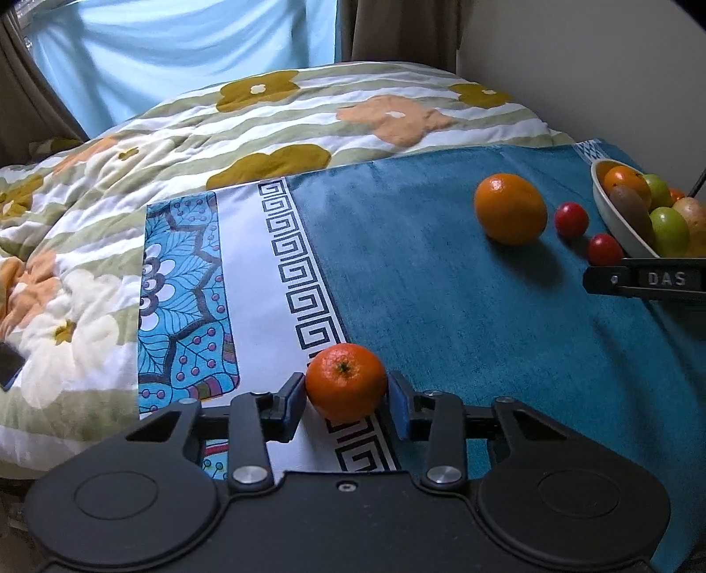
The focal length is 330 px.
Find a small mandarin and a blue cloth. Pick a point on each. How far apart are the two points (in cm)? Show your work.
Small mandarin: pixel (347, 381), depth: about 13.4 cm
Blue cloth: pixel (419, 273), depth: about 21.3 cm
Difference across the image: about 7.1 cm
Depth difference = 21.3 - 13.4 = 7.9 cm
Total distance = sqrt(difference across the image^2 + depth difference^2) = sqrt(7.1^2 + 7.9^2) = 10.6 cm
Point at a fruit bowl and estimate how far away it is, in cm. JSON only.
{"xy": [611, 212], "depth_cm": 21.6}
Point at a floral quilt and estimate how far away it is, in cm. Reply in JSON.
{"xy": [287, 124], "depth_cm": 70.0}
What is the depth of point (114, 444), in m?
0.06
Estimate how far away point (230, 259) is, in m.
0.22
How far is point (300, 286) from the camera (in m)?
0.21
